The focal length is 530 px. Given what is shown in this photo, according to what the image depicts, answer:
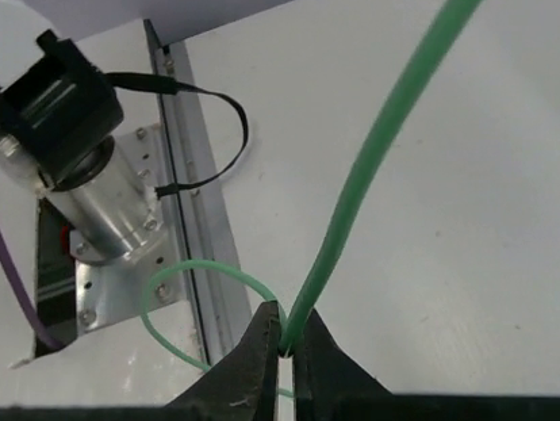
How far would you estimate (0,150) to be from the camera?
318 millimetres

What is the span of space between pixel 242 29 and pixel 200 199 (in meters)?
0.240

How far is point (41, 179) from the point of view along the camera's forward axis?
34.0 cm

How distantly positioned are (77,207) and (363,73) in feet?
0.935

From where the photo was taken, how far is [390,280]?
36.8 centimetres

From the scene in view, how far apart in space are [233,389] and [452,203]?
340 mm

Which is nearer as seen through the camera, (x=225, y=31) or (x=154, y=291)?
(x=154, y=291)

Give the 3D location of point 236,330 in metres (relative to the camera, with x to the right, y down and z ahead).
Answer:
(-0.031, 0.085, 0.374)

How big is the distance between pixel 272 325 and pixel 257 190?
328mm

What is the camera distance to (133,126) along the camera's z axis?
0.518 m

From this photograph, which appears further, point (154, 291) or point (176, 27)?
point (176, 27)

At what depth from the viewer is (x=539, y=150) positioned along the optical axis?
0.406 metres

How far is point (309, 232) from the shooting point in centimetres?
41.0

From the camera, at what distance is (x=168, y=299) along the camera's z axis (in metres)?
0.393

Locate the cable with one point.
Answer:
[376,145]

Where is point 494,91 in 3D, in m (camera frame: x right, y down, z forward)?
(0.184, -0.102, 0.454)

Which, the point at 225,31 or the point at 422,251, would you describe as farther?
the point at 225,31

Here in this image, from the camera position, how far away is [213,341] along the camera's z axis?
1.217ft
